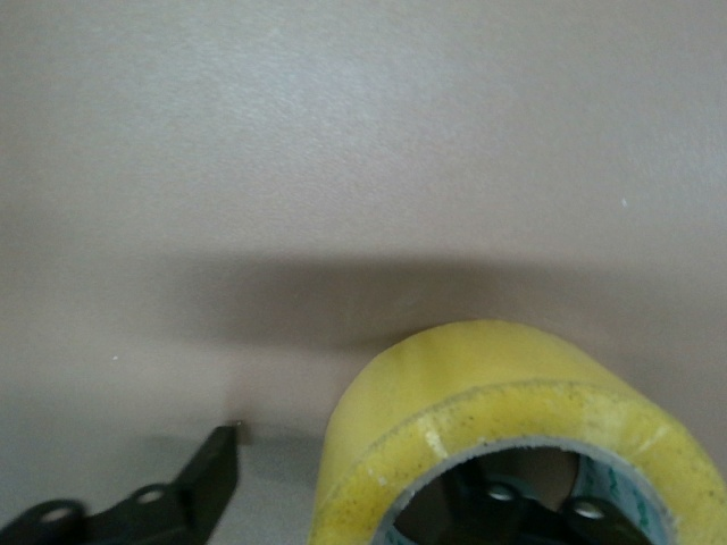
Query: Which one is deeper in the image, the surface at (243, 189) or the tape at (500, 387)?
Result: Measured from the camera, the farther of the tape at (500, 387) and the surface at (243, 189) is the surface at (243, 189).
Query: Let me know the depth of the surface at (111, 102). (in cm)
Result: The distance from the camera to the surface at (111, 102) is 12.9 cm.
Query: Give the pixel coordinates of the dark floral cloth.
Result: This photo doesn't show any dark floral cloth.
Query: is the surface at (340, 470) further away than 20 cm from cam
Answer yes or no.
Result: no
